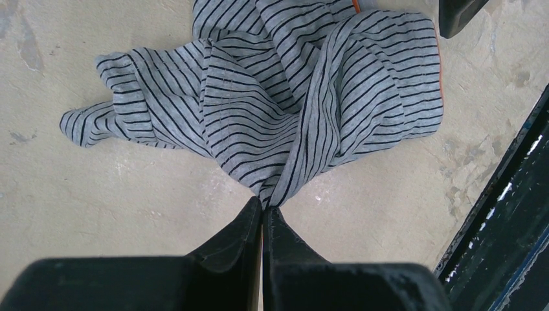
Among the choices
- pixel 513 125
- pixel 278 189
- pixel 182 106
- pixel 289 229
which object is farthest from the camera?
pixel 513 125

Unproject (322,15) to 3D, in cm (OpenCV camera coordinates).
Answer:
(3.0, -9.4, 18.7)

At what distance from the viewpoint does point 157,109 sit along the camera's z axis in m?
0.18

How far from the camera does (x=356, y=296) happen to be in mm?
31

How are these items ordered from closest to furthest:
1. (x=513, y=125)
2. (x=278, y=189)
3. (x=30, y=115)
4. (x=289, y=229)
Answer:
1. (x=289, y=229)
2. (x=278, y=189)
3. (x=30, y=115)
4. (x=513, y=125)

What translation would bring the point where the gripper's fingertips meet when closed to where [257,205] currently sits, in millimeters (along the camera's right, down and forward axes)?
(-2, -3, -22)

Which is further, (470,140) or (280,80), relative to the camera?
(470,140)

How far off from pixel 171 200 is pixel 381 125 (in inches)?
6.65

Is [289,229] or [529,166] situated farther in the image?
[529,166]

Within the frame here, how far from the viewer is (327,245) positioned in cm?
25.0

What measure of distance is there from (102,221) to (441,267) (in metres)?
0.31

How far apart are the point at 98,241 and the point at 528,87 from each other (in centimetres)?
37.6

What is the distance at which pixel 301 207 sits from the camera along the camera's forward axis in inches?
9.32

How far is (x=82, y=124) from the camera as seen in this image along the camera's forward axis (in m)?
0.19

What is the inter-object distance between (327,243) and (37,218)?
0.24m

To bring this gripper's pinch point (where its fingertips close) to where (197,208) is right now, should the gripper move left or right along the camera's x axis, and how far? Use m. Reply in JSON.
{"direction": "left", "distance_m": 0.059}

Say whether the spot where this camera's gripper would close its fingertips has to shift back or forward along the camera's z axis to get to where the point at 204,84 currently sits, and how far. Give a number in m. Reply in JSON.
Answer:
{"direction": "forward", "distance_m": 0.026}

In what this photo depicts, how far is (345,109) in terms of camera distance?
163 millimetres

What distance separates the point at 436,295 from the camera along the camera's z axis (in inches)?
1.27

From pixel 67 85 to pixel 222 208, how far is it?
14.5 cm

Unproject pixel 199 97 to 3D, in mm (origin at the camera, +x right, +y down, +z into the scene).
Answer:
(-52, -39, 183)

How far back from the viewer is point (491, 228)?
255 millimetres

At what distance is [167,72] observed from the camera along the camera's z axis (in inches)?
7.21

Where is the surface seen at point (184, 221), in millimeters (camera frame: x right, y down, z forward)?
(-78, 54, 232)

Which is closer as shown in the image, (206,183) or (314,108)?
(314,108)

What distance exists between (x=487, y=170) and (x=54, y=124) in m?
0.35

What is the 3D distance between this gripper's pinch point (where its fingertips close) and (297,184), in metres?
0.02
